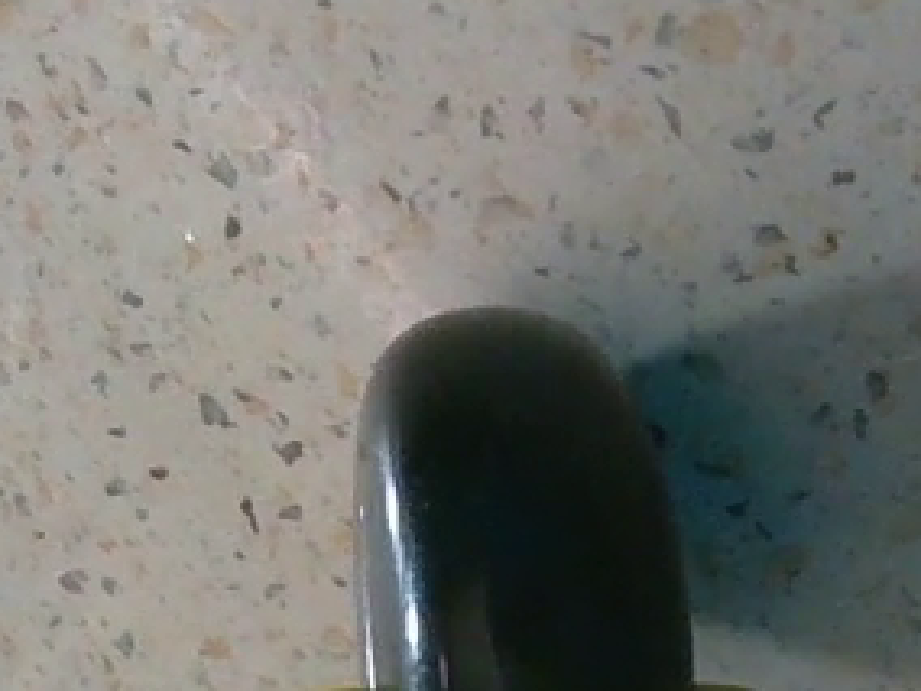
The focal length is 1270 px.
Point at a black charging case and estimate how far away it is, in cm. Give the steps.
Pixel: (520, 530)
Opposite edges: (366, 654), (689, 624)
Size in the image = √((689 - 366)² + (654 - 624)²) = 324 px
Actual size ≈ 2.2 cm
Distance from the camera = focal length · actual size / size in the image = 1270 · 2.2 / 324 = 8.6 cm
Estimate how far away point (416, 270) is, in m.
0.121
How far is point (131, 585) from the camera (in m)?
0.148
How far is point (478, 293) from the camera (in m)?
0.119
